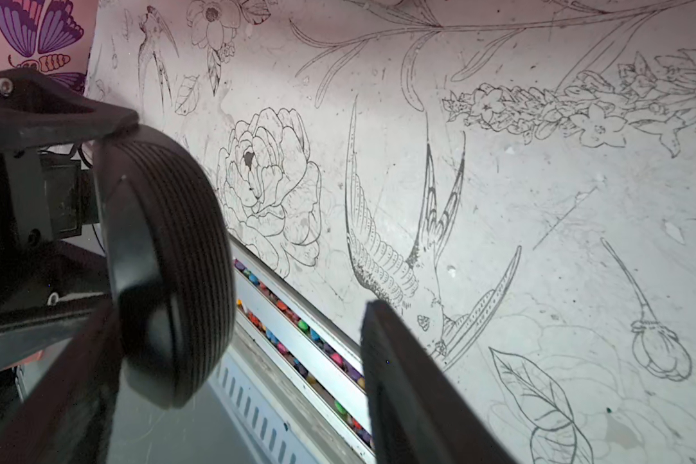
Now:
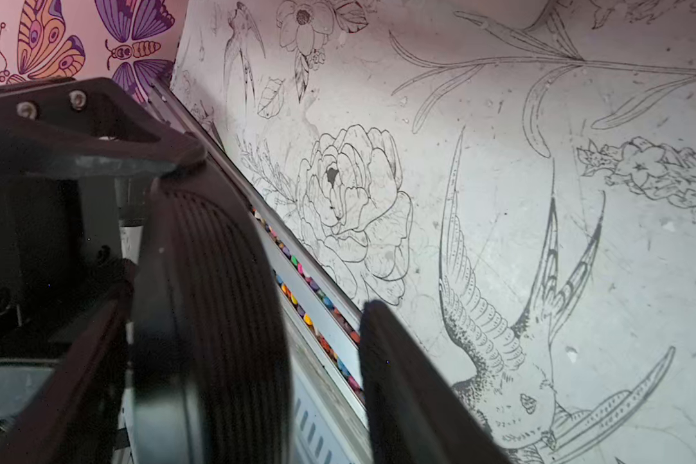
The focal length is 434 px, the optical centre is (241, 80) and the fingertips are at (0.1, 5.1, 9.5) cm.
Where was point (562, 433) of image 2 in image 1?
[450, 339]
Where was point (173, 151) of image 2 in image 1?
[112, 116]
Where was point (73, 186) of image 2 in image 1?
[1, 174]
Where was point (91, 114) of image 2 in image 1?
[18, 101]
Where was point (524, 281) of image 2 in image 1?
[412, 219]
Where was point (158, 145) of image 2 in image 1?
[96, 114]
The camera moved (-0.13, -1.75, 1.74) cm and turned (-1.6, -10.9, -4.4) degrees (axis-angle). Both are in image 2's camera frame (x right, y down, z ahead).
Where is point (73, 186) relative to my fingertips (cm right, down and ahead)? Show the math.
Match in image 1: (1, 174)
Lens distortion: small
With the camera's turn undone = (1, 174) rotated by (1.6, 10.9, 4.4) degrees = (95, 140)
Disparity in y = 140 - 186 = -46 px
Pixels from centre = 140 - 80 = 60 px
Depth = (focal length × move down - pixels from centre × move ahead) / disparity = (434 × (-1.75) - 60 × 1.74) / (-46) = (-759.5 - 104.4) / (-46) = -863.9 / (-46) = 18.8 cm
Right of the camera ≈ -7.3 cm
Down from the camera ≈ 4.3 cm
Offset = (right, down, depth) - fingertips = (-7.3, 4.3, 18.8) - (0.1, 5.1, 9.5) = (-7.4, -0.8, 9.3) cm
Between the fingers? no
